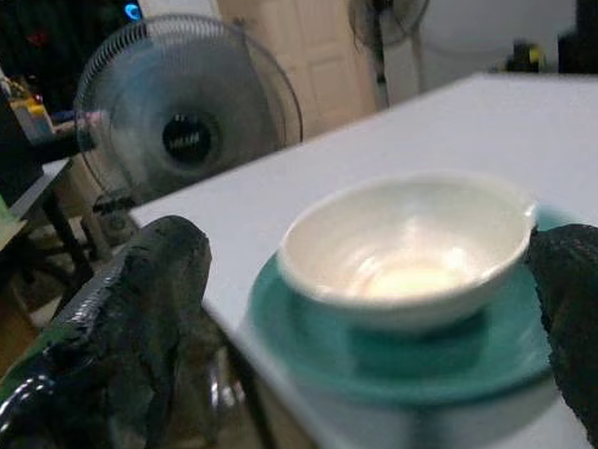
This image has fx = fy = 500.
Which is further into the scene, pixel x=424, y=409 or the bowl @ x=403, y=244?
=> The bowl @ x=403, y=244.
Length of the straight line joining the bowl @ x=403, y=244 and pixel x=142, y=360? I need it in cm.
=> 26.6 cm.
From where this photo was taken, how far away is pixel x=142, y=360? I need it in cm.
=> 7.1 cm.
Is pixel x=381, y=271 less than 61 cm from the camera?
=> Yes.
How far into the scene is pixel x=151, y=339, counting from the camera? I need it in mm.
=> 74 mm.
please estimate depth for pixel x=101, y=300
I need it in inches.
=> 2.7 in.
